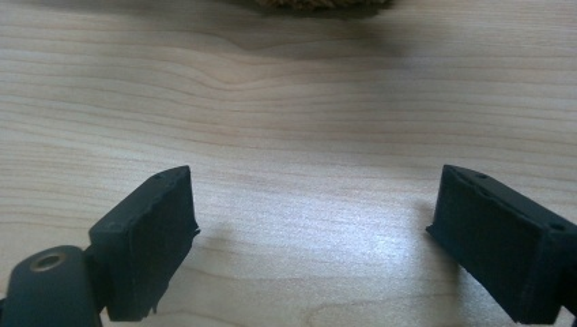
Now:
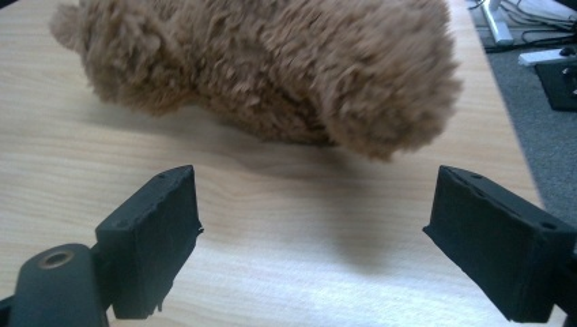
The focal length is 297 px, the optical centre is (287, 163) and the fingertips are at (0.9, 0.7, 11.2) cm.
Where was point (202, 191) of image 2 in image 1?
[178, 80]
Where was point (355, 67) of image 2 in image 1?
out of view
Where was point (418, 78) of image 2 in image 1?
out of view
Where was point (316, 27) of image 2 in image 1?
out of view
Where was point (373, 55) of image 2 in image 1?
out of view
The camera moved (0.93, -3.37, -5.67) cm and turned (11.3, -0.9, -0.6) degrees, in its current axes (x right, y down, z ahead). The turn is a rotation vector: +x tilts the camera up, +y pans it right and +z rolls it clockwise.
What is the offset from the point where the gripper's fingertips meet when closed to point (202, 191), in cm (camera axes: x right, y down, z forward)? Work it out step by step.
In image 1: (178, 80)
Lens distortion: small
Corrected for the turn = (178, 80) rotated by (-11.3, 0.9, 0.6) degrees = (187, 140)
Parallax in y = 140 − 191 = -51 px
Pixels from centre = 140 − 163 = -23 px
Depth = (focal length × move down − pixels from centre × move ahead) / parallax = (297 × (-3.37) − (-23) × (-5.67)) / (-51) = (-1000.89 − 130.41) / (-51) = -1131.3 / (-51) = 22.2 cm
Right of the camera = (x − centre x) × depth / focal length = (202 − 287) × 22.2 / 297 = -6.4 cm
Down from the camera = (y − centre y) × depth / focal length = (191 − 163) × 22.2 / 297 = 2.1 cm
From the fingertips = (right, down, depth) − fingertips = (-6.4, 2.1, 22.2) − (0.9, 0.7, 11.2) = (-7.3, 1.4, 11.0) cm
Between the fingers? no
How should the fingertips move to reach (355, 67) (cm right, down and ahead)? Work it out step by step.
In image 1: out of view, so can't triangulate
Estimated depth ≈ 14.4 cm
Right of the camera = (x − centre x) × depth / focal length = (355 − 287) × 14.4 / 297 = 3.3 cm
Down from the camera = (y − centre y) × depth / focal length = (67 − 163) × 14.4 / 297 = -4.7 cm
From the fingertips = (right, down, depth) − fingertips = (3.3, -4.7, 14.4) − (0.9, 0.7, 11.2) = (2.4, -5.4, 3.2) cm
Between the fingers? no
